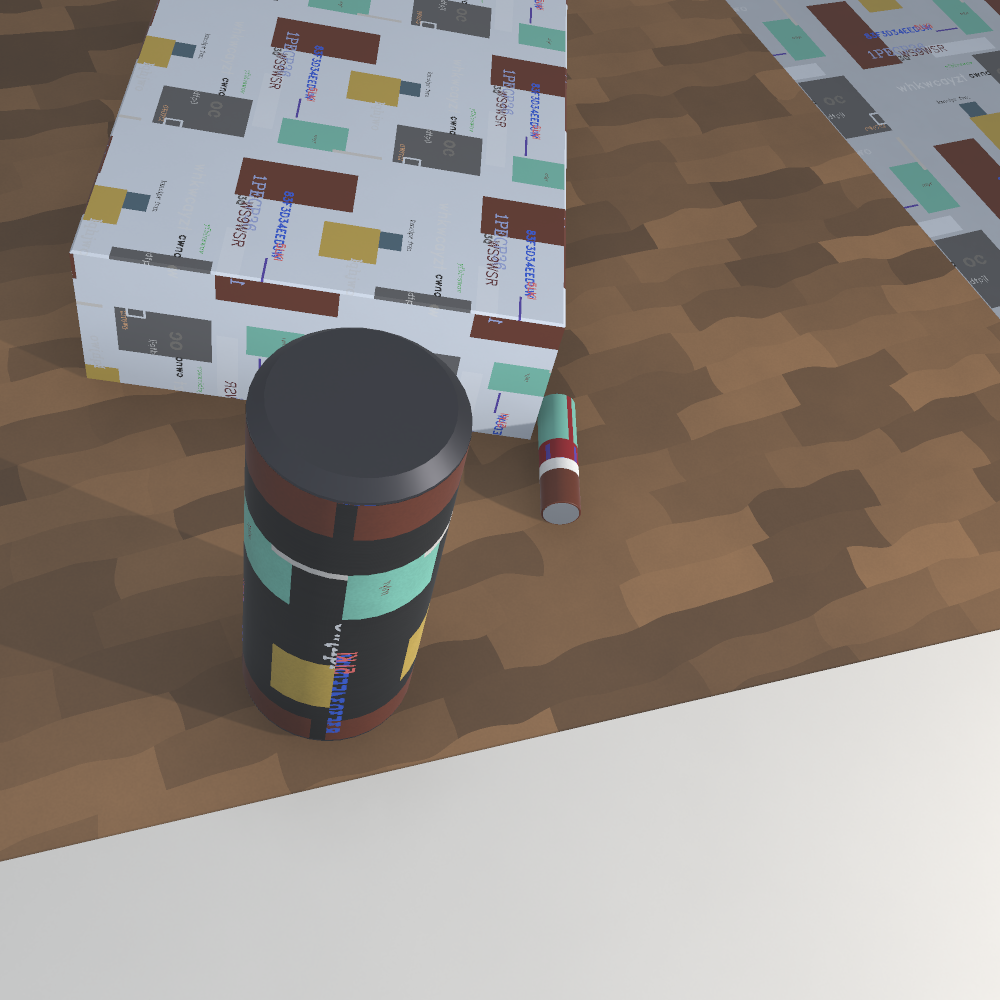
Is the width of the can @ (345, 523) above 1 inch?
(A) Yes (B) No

(A)

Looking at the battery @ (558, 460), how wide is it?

0.5 inches

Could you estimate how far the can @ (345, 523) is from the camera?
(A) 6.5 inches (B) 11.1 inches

(B)

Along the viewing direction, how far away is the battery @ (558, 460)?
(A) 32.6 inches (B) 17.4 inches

(B)

